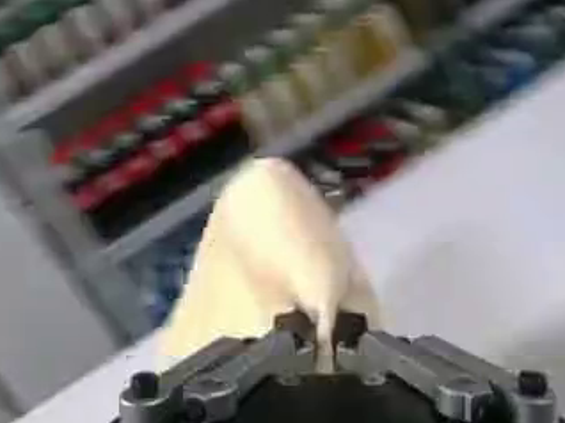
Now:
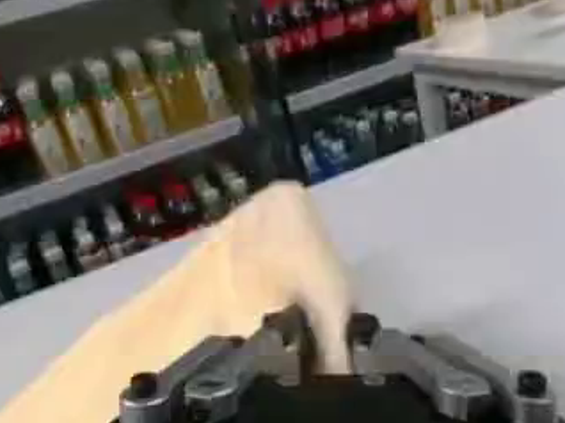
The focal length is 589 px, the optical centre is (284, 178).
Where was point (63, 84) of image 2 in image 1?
[259, 57]
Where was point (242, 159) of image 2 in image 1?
[427, 87]
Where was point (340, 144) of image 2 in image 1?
[523, 52]
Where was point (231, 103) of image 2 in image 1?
[413, 35]
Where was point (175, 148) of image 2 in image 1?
[367, 89]
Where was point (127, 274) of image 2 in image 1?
[451, 156]
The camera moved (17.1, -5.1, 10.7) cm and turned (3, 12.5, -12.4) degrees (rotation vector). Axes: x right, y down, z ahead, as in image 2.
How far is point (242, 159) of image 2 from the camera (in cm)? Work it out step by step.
Same point in image 1: (427, 87)
Lens distortion: small
With the camera's turn undone = (427, 87) rotated by (-3, -12.5, 12.4) degrees = (309, 139)
Shift in x = 309 - 242 = 67 px
Pixels from centre = 309 - 284 = 25 px
Depth = (focal length · move right - pixels from centre · move ahead) / shift = (589 · 17.1 - 25 · 10.7) / 67 = (10071.9 - 267.5) / 67 = 9804.4 / 67 = 146.3 cm
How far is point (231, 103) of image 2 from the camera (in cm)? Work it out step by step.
Same point in image 1: (413, 35)
Lens distortion: small
With the camera's turn undone = (413, 35) rotated by (-3, -12.5, 12.4) degrees = (306, 87)
Shift in x = 306 - 231 = 75 px
Pixels from centre = 306 - 284 = 22 px
Depth = (focal length · move right - pixels from centre · move ahead) / shift = (589 · 17.1 - 22 · 10.7) / 75 = (10071.9 - 235.4) / 75 = 9836.5 / 75 = 131.2 cm
